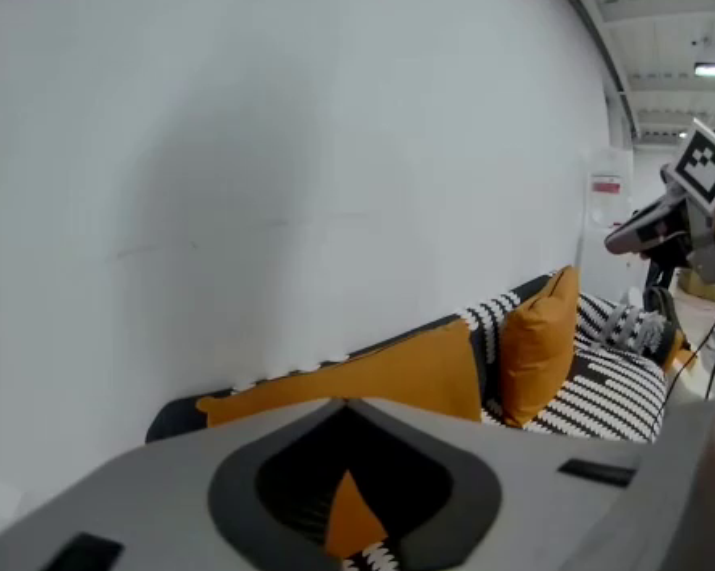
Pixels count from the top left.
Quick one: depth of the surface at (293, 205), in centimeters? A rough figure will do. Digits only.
38
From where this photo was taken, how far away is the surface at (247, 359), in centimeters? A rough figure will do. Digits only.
41
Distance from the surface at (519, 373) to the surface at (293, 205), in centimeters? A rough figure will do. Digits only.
67
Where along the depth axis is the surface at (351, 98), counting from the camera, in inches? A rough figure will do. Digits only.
15
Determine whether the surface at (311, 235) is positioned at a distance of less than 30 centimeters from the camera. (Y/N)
N
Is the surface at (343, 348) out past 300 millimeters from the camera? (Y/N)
Y
